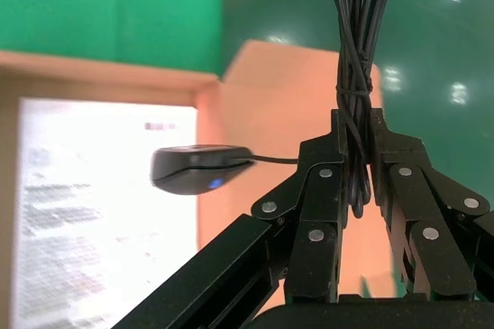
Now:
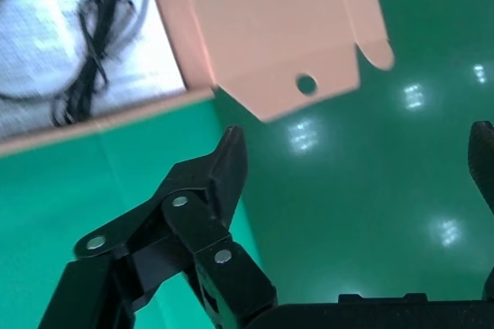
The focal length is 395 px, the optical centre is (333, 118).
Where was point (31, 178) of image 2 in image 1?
out of view
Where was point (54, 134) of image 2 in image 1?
out of view
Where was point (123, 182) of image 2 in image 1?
out of view
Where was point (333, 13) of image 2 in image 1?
[348, 239]
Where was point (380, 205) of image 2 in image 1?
out of view
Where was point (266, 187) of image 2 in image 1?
out of view
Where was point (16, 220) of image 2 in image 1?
out of view
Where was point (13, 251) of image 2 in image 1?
out of view
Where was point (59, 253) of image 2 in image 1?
out of view
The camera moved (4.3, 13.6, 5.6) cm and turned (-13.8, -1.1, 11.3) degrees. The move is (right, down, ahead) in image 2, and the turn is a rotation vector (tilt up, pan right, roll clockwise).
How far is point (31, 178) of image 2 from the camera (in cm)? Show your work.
Match in image 1: out of view, so can't triangulate
Depth ≈ 29.5 cm
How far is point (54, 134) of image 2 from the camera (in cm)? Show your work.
Match in image 1: out of view, so can't triangulate
Depth ≈ 26.5 cm
